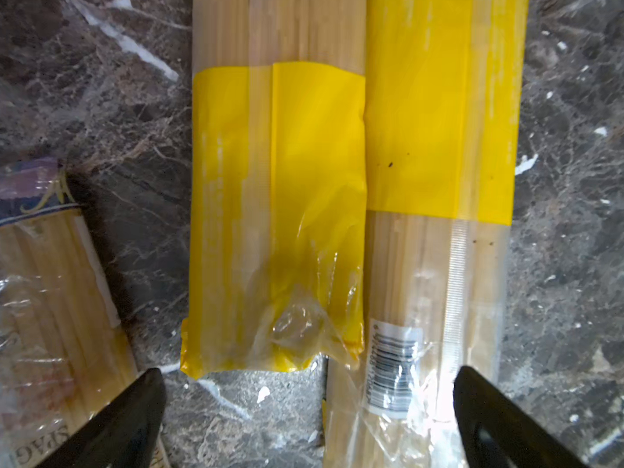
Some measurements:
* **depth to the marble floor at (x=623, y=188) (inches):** 7.2
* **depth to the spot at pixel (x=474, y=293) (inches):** 5.2
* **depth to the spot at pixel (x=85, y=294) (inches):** 5.0
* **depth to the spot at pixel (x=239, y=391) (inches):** 6.2
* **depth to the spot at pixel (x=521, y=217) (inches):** 6.9
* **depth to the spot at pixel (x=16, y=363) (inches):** 4.5
